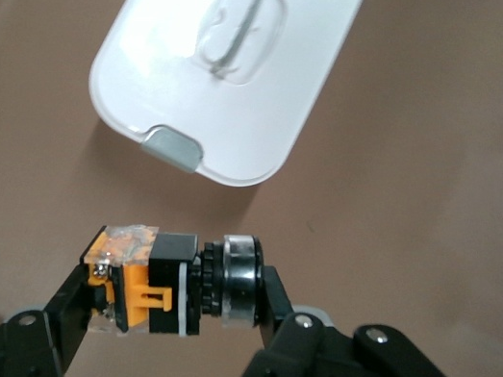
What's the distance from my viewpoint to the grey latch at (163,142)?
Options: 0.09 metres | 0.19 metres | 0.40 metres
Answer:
0.40 metres
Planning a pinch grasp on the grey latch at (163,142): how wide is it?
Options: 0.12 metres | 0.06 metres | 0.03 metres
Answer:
0.03 metres
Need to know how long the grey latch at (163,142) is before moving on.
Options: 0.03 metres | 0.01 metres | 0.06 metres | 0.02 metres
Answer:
0.06 metres
